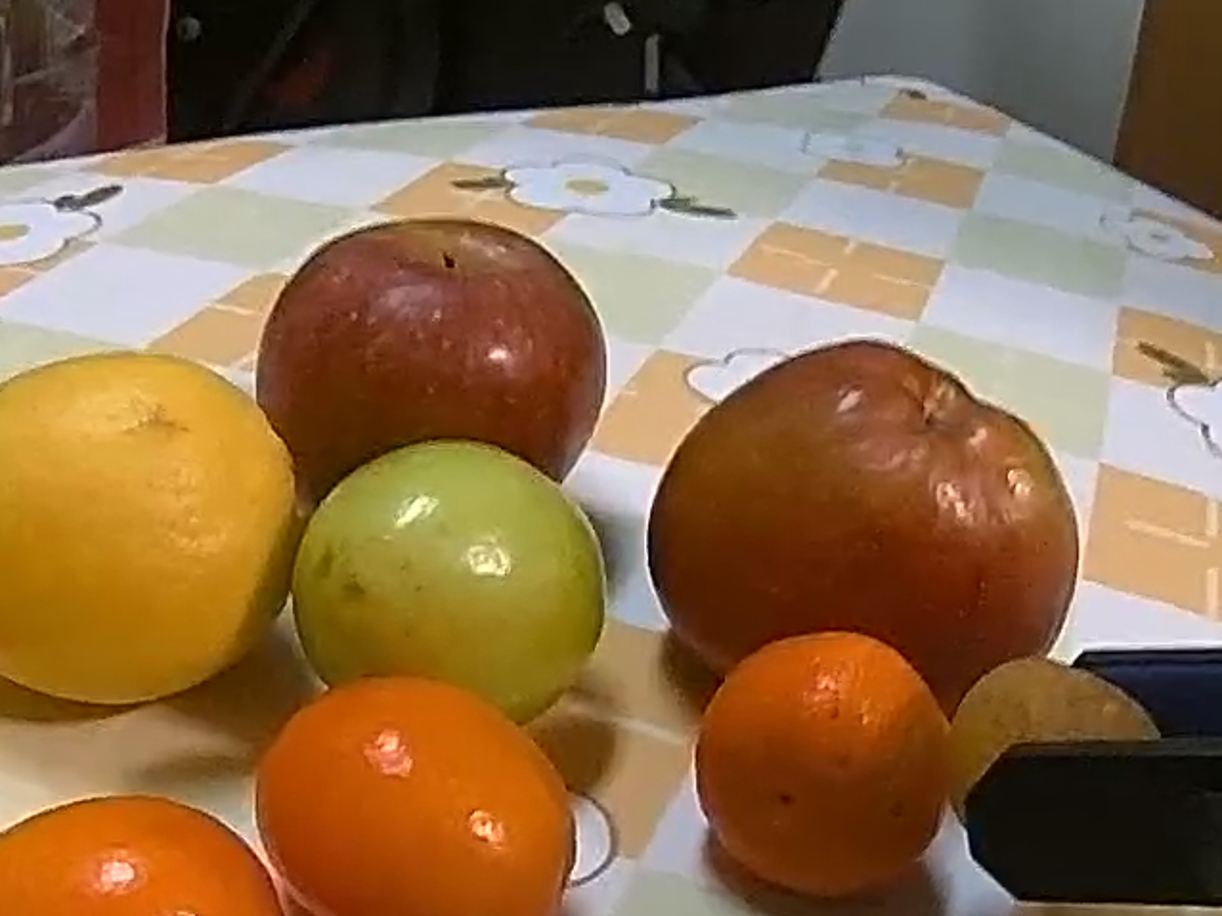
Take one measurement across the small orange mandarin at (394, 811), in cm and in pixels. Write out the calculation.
True span ≈ 4.1 cm
Edges: (257, 808), (573, 817)
Span in the image = sqrt((573 - 257)^2 + (817 - 808)^2) = 316 px
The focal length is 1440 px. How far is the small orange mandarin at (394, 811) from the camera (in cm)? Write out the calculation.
Depth = focal length * true span / span in the image = 1440 * 4.1 / 316 = 18.7 cm
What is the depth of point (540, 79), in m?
1.224
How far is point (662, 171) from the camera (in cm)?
45.7
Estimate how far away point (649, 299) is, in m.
0.370
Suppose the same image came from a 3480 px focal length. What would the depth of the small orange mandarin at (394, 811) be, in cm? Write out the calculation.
Depth = focal length * true span / span in the image = 3480 * 4.1 / 316 = 45.2 cm
